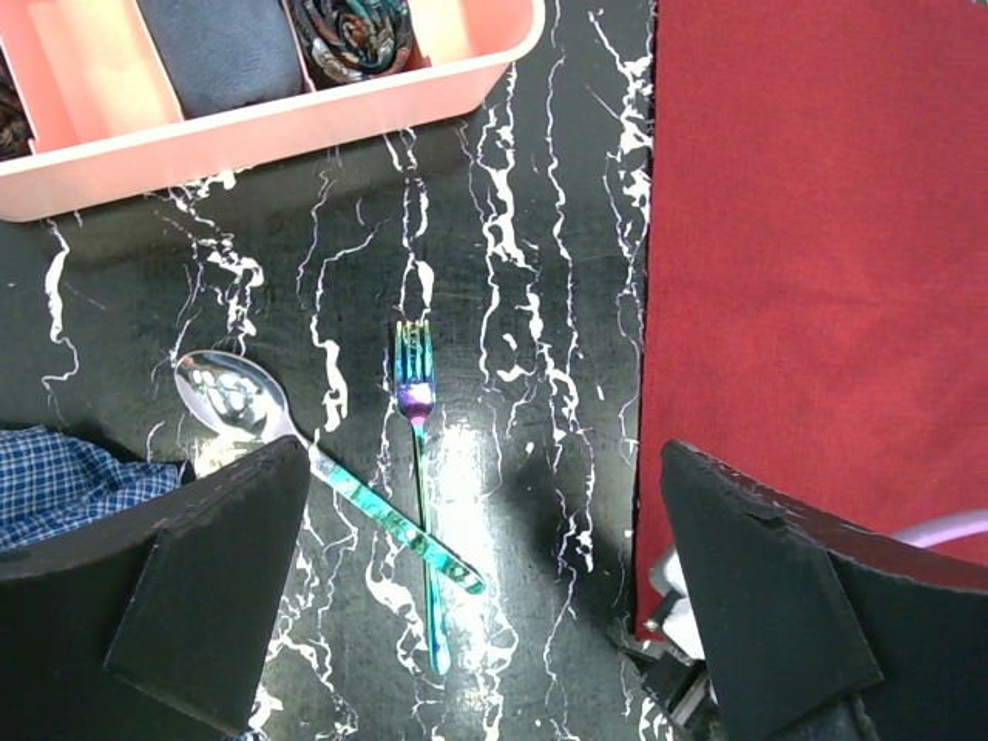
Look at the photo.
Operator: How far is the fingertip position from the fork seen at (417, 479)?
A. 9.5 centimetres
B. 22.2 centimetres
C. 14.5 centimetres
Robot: B
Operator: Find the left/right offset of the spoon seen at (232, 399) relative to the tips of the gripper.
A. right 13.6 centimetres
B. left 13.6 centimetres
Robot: B
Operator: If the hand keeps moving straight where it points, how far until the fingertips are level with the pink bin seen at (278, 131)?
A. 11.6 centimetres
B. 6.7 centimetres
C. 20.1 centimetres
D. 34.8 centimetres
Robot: C
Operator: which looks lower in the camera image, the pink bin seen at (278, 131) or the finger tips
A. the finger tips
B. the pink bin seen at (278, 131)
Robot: A
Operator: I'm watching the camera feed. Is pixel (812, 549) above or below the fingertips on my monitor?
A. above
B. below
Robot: B
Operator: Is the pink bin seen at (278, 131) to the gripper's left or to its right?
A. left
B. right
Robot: A
